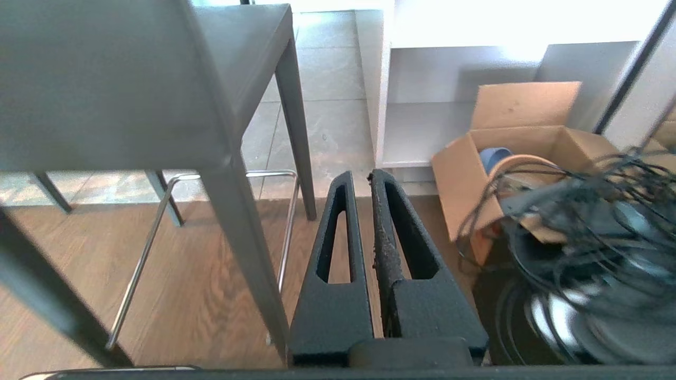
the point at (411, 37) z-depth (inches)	27
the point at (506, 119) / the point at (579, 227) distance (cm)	40
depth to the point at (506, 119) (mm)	817
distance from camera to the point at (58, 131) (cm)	30
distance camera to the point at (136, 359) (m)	0.71
